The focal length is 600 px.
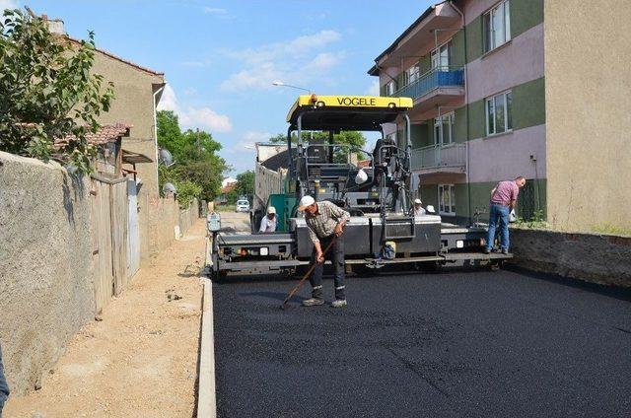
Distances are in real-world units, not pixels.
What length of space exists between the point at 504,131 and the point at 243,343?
14238 millimetres

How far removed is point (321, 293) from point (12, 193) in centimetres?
480

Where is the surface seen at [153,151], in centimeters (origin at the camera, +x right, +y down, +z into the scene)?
(-694, -247, 2575)

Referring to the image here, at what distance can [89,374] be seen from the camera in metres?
5.46

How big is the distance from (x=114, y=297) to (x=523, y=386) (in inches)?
258

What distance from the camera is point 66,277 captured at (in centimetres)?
607

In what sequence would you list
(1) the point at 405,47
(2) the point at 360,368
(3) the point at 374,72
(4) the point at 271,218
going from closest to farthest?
1. (2) the point at 360,368
2. (4) the point at 271,218
3. (1) the point at 405,47
4. (3) the point at 374,72

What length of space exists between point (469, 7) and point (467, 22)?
50cm

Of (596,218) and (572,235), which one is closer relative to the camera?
(572,235)

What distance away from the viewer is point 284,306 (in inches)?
325

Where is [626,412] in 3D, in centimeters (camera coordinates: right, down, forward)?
(219, 144, 424)

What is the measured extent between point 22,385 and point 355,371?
8.92 ft

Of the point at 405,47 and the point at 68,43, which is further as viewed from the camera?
the point at 405,47

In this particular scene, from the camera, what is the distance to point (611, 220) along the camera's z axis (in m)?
16.6

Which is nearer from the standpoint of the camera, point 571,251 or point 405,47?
point 571,251

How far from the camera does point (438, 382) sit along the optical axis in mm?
5016

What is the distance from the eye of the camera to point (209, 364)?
5348 millimetres

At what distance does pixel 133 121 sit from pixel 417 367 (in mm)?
22600

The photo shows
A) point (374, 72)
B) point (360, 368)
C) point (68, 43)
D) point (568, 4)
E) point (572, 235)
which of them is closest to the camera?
point (360, 368)

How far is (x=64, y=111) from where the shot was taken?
6.74 metres

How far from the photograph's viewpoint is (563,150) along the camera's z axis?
16172mm

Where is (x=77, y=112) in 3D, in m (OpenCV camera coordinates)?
(-2.70, -1.09, 6.83)

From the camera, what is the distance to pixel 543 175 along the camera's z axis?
53.3ft
